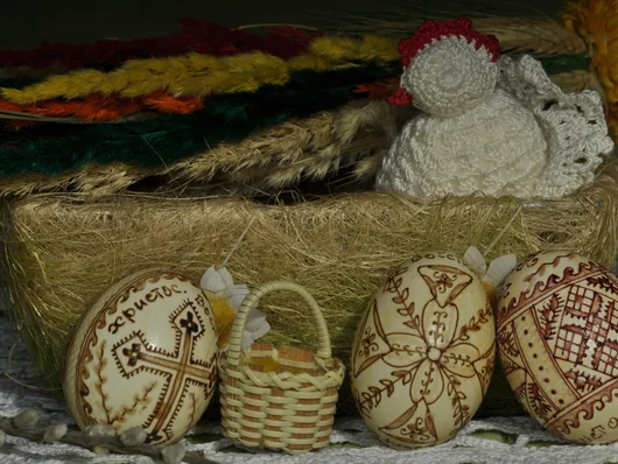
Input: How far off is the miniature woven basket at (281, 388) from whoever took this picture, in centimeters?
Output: ~53.6 centimeters
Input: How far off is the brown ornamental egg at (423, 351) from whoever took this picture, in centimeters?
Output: ~53.2 centimeters
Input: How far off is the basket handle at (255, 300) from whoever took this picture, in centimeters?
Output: ~54.1 centimeters
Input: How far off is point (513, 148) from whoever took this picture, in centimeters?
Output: ~59.6 centimeters
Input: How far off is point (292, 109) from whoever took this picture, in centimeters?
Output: ~61.9 centimeters
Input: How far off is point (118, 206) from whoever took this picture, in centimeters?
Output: ~58.1 centimeters
